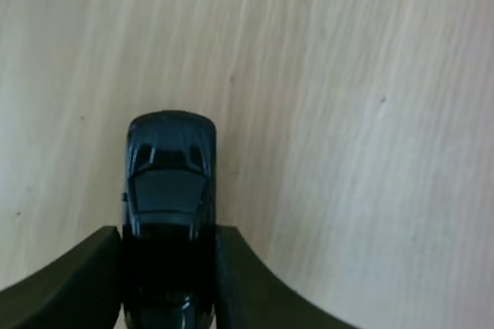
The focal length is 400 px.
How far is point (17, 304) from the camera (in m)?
0.07
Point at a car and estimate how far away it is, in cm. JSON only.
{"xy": [168, 228], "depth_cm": 10.8}
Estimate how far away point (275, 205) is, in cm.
13.6
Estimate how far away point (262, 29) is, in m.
0.14
